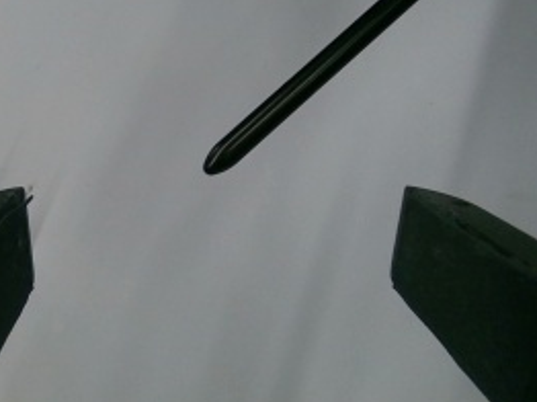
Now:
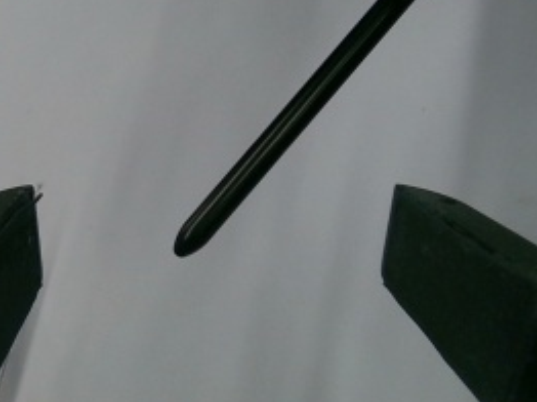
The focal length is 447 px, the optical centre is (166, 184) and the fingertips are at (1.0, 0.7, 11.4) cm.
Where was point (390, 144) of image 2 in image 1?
[390, 142]
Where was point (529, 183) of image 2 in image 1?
[522, 184]
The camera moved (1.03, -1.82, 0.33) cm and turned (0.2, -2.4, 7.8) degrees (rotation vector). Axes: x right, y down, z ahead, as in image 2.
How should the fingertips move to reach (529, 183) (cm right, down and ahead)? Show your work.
Same point in image 1: (522, 184)
Lens distortion: small
Without the rotation = (522, 184) rotated by (-0.2, 2.4, -7.8) degrees = (550, 134)
Disparity in y = 134 - 183 = -49 px
Pixels from centre = 134 - 184 = -50 px
Depth = (focal length * move down - pixels from centre * move ahead) / disparity = (447 * (-1.82) - (-50) * 0.33) / (-49) = (-813.54 - (-16.5)) / (-49) = -797.04 / (-49) = 16.3 cm
Right of the camera: about 13.4 cm
Down from the camera: about 0.0 cm
From the fingertips = (right, down, depth) - fingertips = (13.4, 0.0, 16.3) - (1.0, 0.7, 11.4) = (12.4, -0.7, 4.9) cm
Would closing now pinch that exact spot? no
